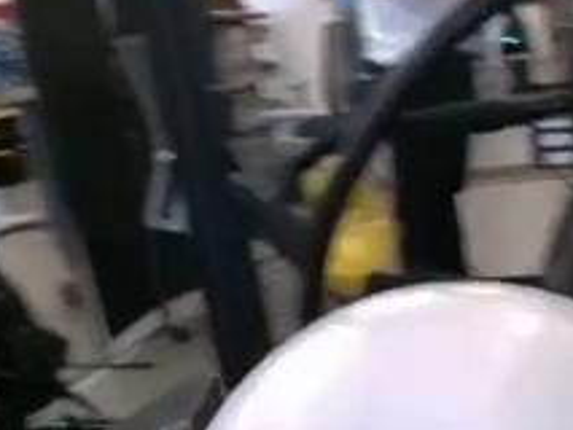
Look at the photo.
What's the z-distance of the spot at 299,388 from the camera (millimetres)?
84 millimetres.
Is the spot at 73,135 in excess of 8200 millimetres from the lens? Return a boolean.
False
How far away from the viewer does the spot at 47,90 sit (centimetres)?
363.7 centimetres.
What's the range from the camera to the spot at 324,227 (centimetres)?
18.5 centimetres.
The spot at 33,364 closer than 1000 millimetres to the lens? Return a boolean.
True
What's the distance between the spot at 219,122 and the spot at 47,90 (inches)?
125.0 inches.
